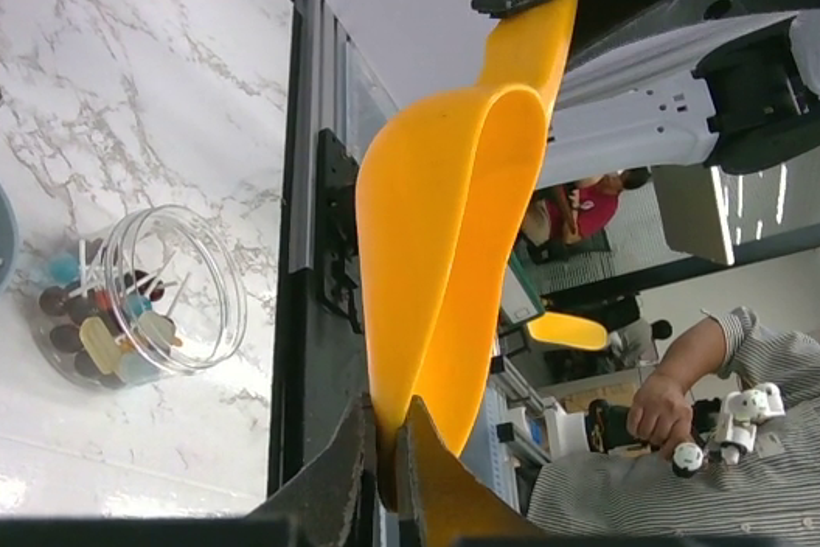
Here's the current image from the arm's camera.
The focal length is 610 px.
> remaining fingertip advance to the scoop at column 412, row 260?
Approx. 1.2 centimeters.
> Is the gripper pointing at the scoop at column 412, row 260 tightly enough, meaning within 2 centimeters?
nope
